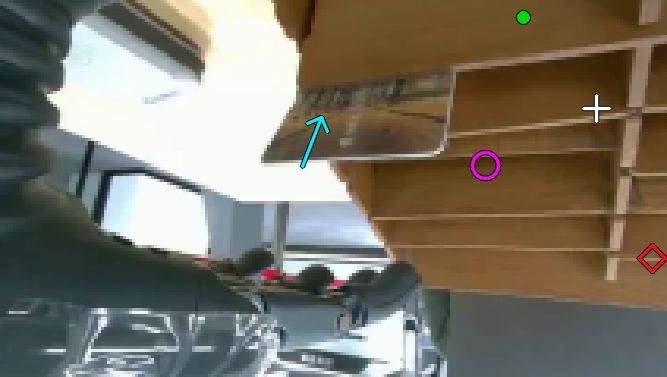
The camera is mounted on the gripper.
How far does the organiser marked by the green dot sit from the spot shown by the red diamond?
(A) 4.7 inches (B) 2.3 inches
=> A
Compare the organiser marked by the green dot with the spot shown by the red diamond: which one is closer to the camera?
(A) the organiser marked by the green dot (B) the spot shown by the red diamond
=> A
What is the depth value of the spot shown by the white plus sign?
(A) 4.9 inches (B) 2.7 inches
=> A
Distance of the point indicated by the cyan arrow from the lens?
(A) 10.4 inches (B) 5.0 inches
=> B
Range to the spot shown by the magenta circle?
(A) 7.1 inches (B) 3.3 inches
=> A
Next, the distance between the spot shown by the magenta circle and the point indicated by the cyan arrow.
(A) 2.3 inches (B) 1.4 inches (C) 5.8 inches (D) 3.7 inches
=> D
